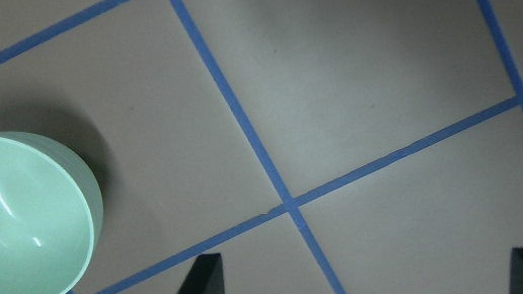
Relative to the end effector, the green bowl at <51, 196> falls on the left.
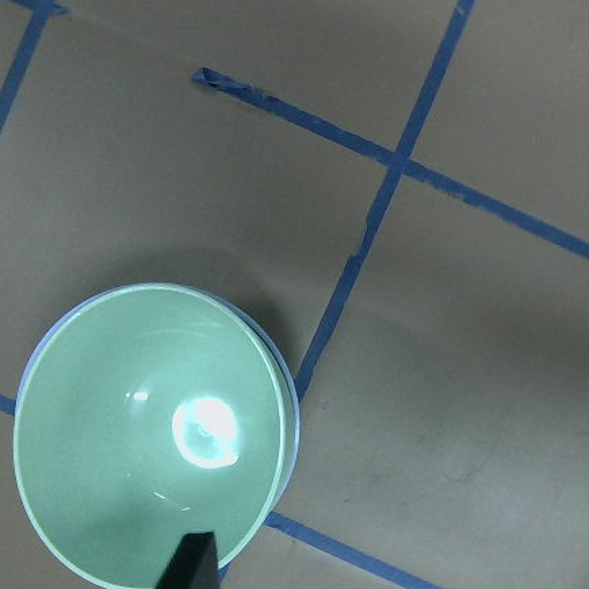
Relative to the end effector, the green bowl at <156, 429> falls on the left.
